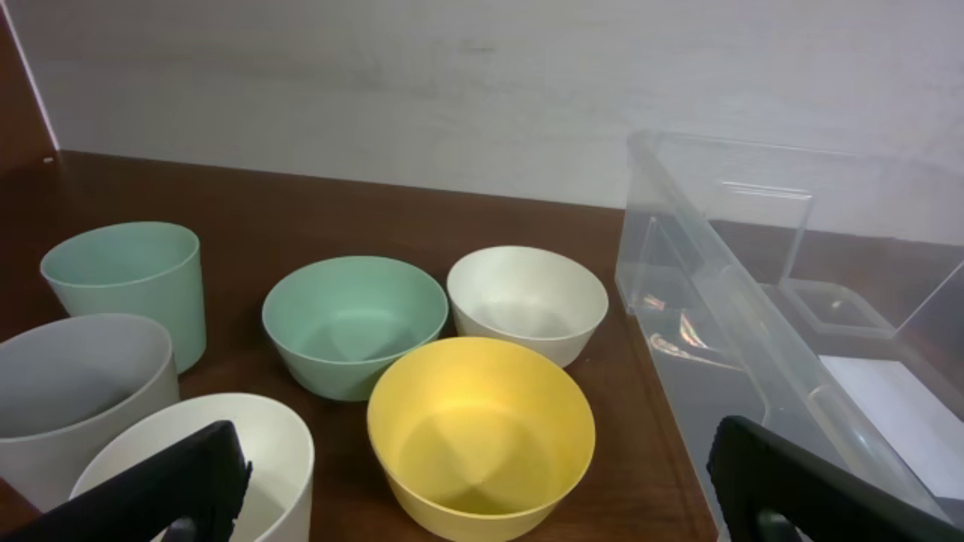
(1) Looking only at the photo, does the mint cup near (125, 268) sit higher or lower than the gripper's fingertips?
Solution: higher
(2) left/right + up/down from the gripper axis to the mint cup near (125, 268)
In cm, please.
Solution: left 23.2 centimeters, down 6.4 centimeters
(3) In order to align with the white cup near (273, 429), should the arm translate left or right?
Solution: left
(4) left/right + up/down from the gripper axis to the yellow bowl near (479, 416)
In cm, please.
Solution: left 0.2 centimeters, down 14.3 centimeters
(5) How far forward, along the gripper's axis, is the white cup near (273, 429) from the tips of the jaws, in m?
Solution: 0.084 meters
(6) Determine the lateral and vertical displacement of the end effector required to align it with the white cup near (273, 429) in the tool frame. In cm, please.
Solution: left 8.8 centimeters, down 7.7 centimeters
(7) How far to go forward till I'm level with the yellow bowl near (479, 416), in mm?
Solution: 163 millimeters
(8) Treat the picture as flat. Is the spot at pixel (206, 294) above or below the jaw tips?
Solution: above
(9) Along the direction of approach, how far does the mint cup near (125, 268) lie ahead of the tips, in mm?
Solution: 212 millimeters
